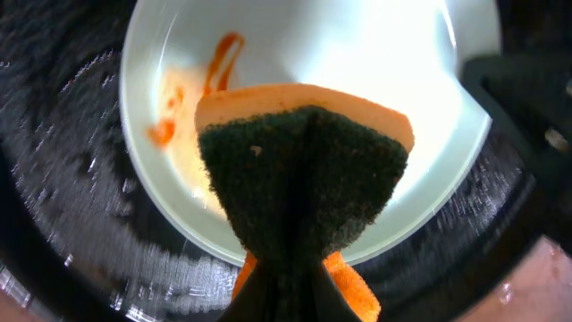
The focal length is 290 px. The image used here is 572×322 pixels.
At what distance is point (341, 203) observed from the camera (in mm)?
72

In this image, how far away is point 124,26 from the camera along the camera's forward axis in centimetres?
12.4

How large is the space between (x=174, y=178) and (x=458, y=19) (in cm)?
17.8

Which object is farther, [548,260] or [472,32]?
[548,260]

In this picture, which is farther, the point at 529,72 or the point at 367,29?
the point at 367,29

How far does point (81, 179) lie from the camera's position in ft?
0.471

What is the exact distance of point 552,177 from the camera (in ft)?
0.368

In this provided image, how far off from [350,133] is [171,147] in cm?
10.9

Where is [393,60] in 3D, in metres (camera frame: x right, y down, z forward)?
(0.058, -0.056, 0.160)

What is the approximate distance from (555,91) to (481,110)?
6.8cm

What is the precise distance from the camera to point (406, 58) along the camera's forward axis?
0.161m

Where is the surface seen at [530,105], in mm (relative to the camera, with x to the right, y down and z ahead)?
(109, -25, 129)

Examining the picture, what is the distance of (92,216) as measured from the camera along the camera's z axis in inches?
5.95

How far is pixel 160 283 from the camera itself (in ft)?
0.576

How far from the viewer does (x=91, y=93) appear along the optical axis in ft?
0.428

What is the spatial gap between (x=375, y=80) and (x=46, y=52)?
0.156 meters

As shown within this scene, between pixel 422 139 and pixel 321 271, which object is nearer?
pixel 321 271

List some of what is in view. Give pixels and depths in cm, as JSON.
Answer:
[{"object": "plate", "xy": [366, 62], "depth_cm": 15.7}]
